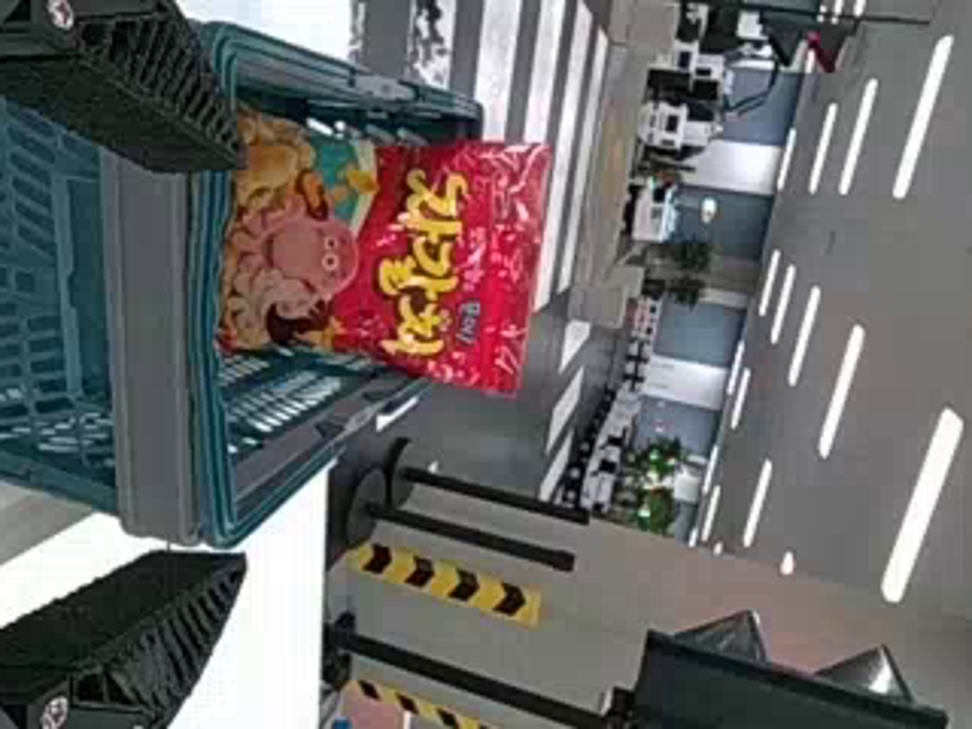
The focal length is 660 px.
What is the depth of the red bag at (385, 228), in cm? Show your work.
Physical span ≈ 14.2 cm
Edges: (370, 354), (395, 146)
Apparent span = sqrt((395 - 370)^2 + (354 - 146)^2) = 209 px
Depth = focal length * physical span / apparent span = 660 * 14.2 / 209 = 44.8 cm
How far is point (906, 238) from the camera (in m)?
5.128
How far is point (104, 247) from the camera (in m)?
0.230
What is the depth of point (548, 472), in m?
7.727
